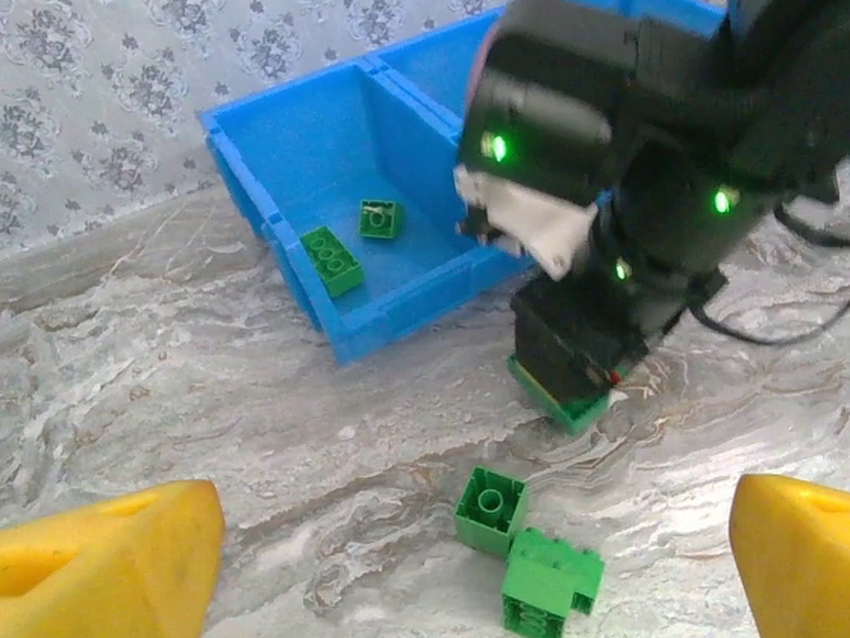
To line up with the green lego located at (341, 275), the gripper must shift left.
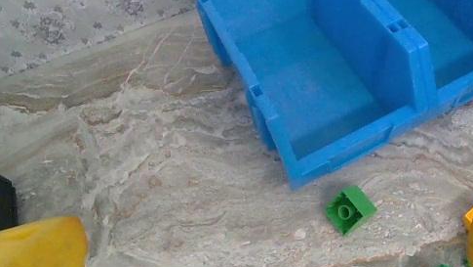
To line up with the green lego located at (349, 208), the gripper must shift right.
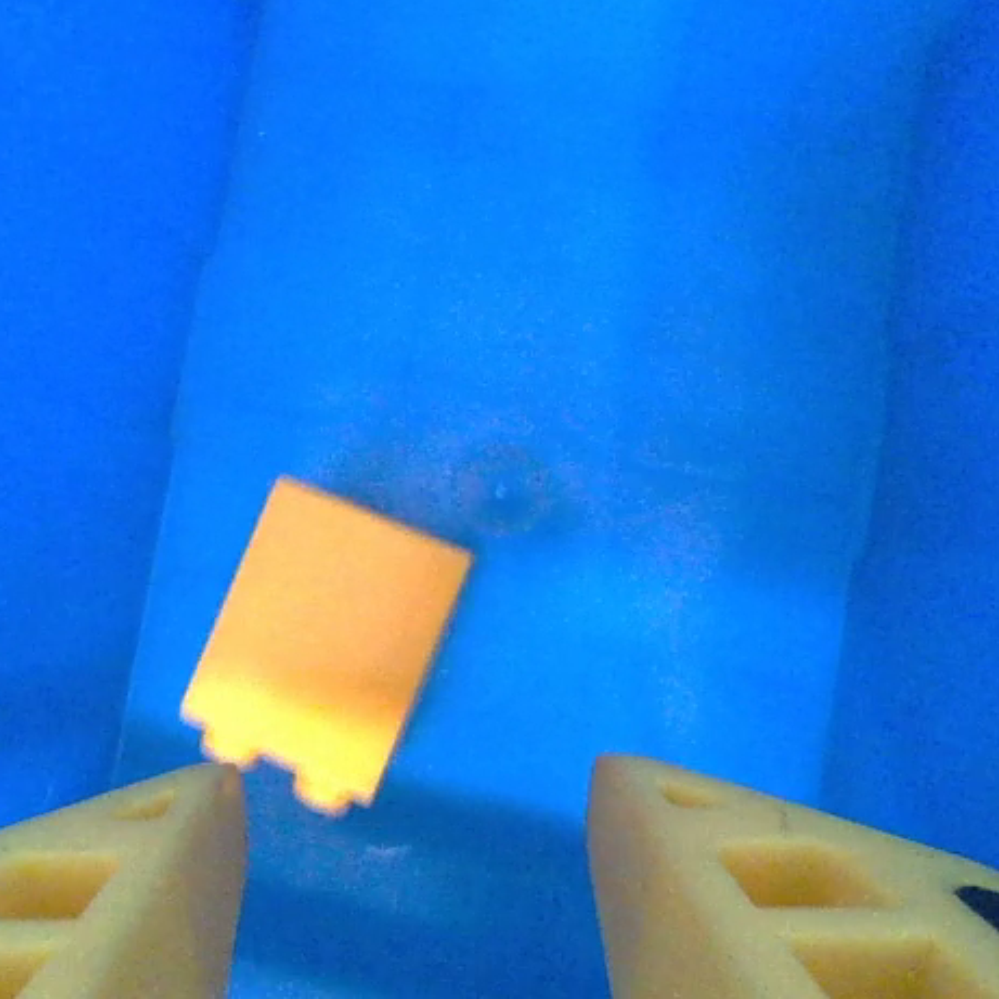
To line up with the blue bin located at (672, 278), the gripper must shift right.
